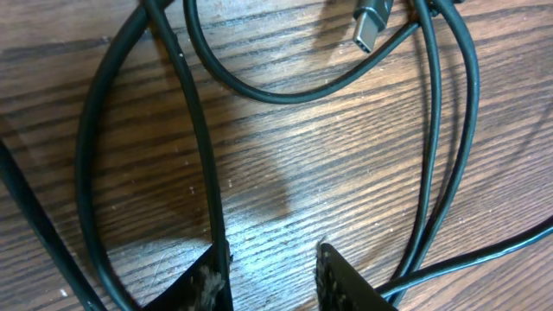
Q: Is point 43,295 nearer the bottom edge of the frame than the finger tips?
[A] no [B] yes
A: [B]
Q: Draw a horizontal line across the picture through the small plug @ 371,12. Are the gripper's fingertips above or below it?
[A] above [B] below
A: [B]
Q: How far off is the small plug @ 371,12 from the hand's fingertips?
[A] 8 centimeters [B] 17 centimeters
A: [A]
